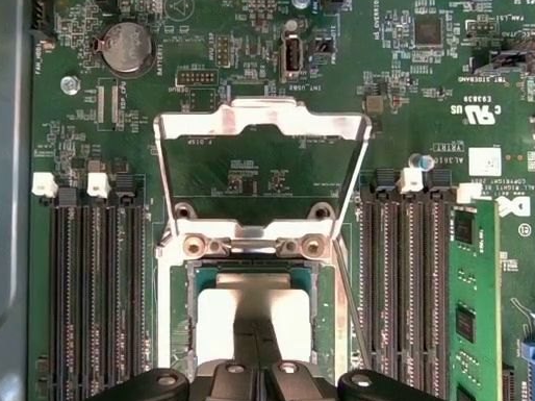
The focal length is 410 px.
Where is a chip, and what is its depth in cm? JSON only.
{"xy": [427, 25], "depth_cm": 16.7}
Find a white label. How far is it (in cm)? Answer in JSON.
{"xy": [484, 160], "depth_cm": 16.5}
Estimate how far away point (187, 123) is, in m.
0.115
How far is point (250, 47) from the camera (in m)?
0.167
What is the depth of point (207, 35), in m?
0.168
